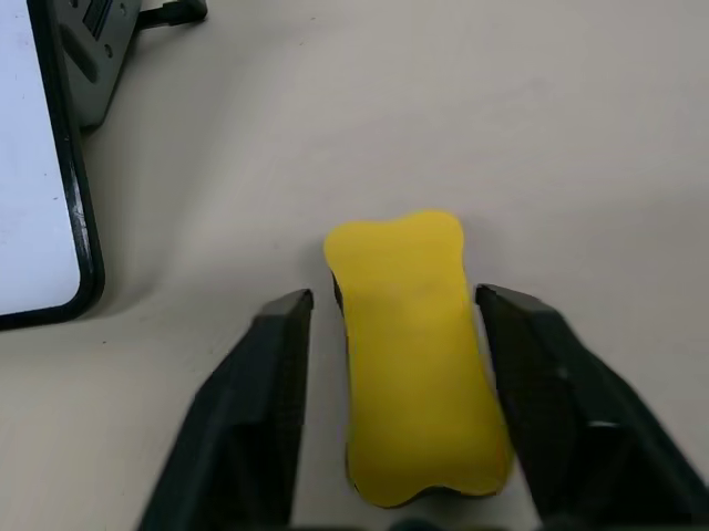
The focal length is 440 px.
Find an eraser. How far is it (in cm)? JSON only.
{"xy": [418, 354], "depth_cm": 9.8}
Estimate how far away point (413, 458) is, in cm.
8.7
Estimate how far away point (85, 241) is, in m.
0.12
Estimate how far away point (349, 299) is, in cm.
10.7
